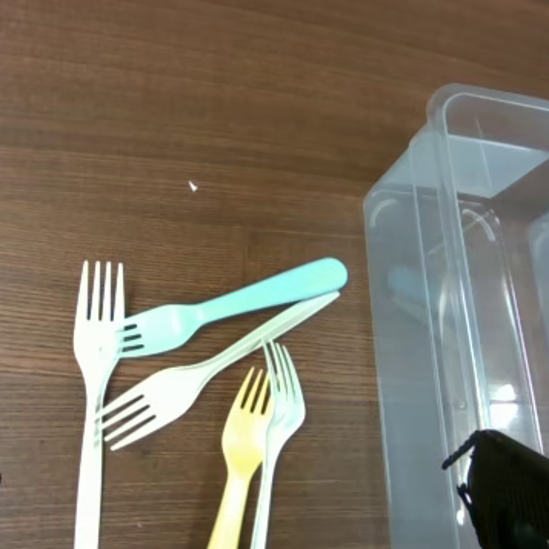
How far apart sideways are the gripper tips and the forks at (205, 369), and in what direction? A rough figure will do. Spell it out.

Fourteen millimetres to the left

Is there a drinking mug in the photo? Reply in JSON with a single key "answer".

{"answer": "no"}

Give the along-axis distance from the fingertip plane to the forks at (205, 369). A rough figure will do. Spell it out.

One hundred fifty-nine millimetres

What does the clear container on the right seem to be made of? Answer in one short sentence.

It seems to be made of see-through plastic.

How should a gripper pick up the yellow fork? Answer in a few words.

Grip it gently by the handle.

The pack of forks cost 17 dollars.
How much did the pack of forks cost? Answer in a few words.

17 dollars

